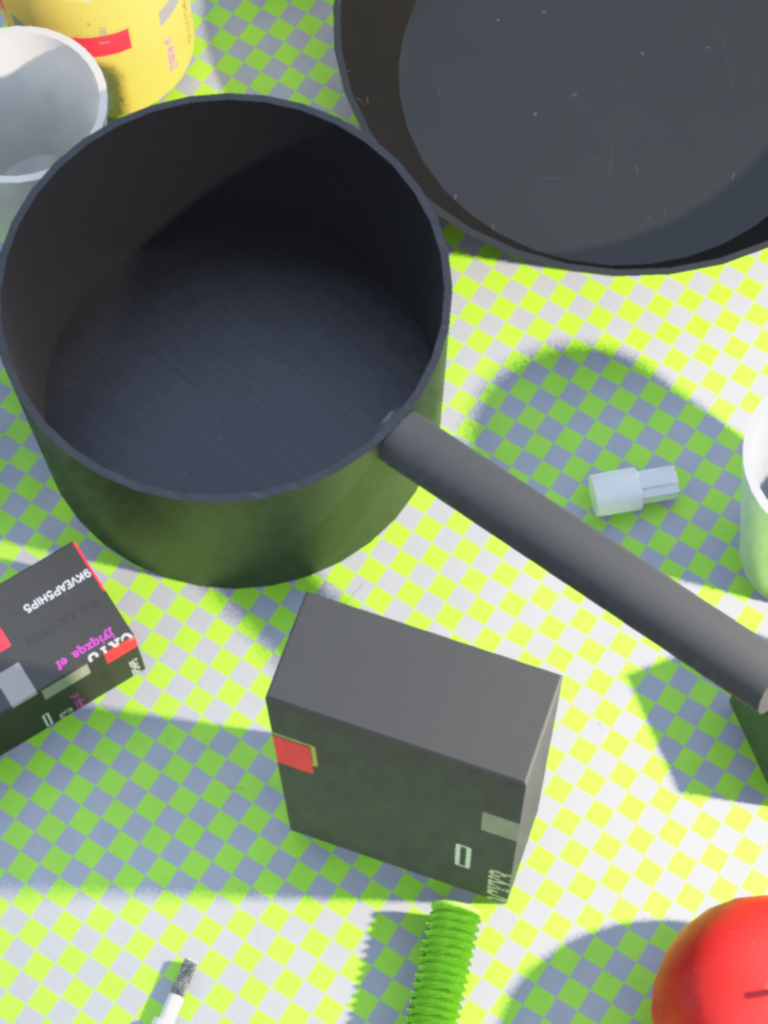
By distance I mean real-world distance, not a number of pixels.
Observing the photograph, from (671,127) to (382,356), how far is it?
16.3 cm

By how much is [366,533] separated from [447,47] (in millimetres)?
232

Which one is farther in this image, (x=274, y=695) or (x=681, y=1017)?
(x=681, y=1017)

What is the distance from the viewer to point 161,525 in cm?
86.1

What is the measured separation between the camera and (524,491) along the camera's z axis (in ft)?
2.693

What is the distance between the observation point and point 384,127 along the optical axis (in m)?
0.964

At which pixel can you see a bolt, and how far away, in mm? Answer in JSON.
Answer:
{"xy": [177, 993], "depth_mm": 852}

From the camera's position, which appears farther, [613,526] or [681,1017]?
[613,526]

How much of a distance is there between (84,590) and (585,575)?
196 millimetres

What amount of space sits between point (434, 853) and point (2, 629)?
18.2 centimetres

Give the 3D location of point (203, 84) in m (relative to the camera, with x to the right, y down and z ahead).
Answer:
(-0.078, -0.184, 1.006)

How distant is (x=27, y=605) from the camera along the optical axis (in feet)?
2.865

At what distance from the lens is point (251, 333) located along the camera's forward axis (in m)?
0.956

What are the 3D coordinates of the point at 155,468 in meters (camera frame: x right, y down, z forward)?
(-0.091, -0.017, 0.934)

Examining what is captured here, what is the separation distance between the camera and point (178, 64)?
99.1 centimetres

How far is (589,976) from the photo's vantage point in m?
0.859

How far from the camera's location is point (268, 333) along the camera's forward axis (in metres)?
0.956

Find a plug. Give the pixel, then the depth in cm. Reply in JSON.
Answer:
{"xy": [631, 489], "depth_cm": 91.7}

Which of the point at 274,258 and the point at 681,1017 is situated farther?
the point at 274,258
